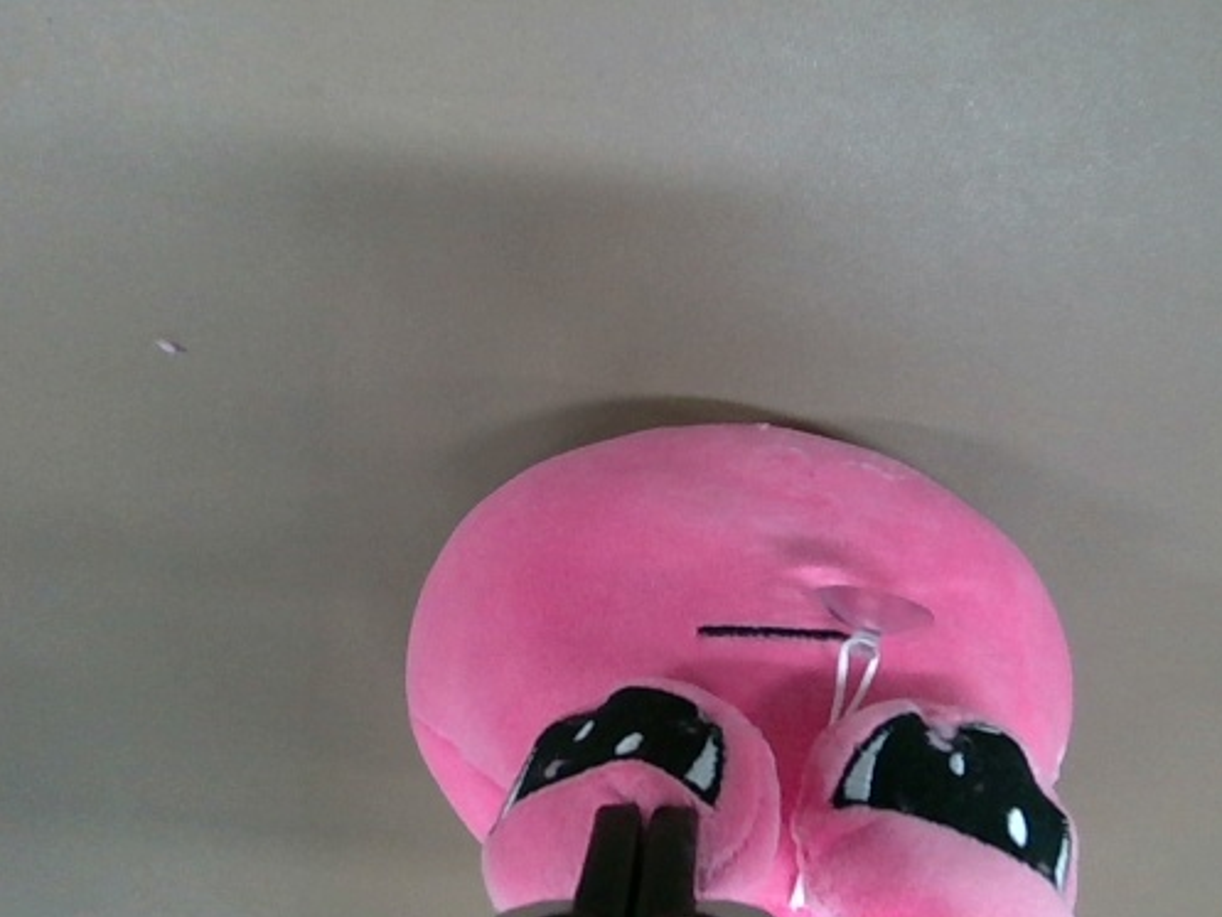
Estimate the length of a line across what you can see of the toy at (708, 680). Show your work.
True size ≈ 17.3 cm
Endpoints: (413, 624), (1063, 748)
Apparent size = √((1063 - 413)² + (748 - 624)²) = 662 px
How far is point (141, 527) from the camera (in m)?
0.34
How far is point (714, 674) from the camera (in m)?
0.21
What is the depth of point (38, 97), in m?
0.29
